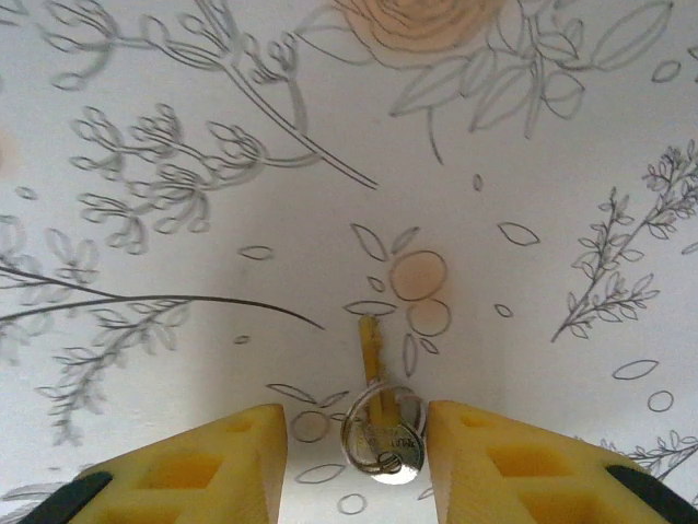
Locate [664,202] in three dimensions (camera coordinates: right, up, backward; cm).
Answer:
(7.2, 1.4, -9.6)

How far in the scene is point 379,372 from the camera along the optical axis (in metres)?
0.098

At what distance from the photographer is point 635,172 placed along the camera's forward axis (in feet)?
0.311

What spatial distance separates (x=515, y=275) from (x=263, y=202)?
5.8cm

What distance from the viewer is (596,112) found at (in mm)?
92

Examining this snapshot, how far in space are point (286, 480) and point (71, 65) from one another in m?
0.100

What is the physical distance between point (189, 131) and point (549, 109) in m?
0.077

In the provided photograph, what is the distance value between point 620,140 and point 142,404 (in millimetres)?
122

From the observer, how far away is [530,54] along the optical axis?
89 millimetres

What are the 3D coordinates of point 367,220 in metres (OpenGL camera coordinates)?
(0.004, 0.009, -0.092)

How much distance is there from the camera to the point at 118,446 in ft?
0.316

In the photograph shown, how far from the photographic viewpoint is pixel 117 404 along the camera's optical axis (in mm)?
95

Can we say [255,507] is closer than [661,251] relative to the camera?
Yes

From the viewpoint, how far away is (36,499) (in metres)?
0.097

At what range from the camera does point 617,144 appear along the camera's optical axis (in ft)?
0.307

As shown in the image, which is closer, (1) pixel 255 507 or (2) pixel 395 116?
(1) pixel 255 507
